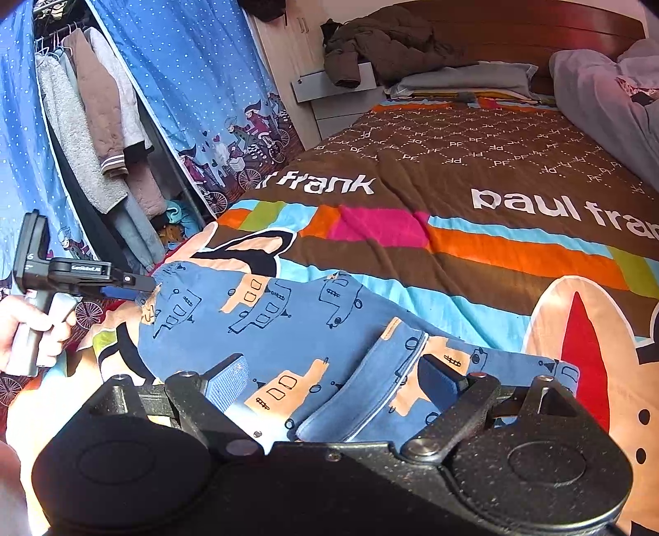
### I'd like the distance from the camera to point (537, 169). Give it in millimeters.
457 millimetres

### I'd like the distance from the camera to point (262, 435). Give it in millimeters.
212 millimetres

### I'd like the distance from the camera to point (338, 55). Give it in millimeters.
1101 millimetres

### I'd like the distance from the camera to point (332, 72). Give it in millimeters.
1101 millimetres

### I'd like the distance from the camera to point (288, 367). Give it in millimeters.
268 millimetres

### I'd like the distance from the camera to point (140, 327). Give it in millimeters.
329 millimetres

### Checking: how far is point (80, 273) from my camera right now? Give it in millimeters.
244 millimetres

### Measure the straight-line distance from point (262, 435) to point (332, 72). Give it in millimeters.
1362 millimetres

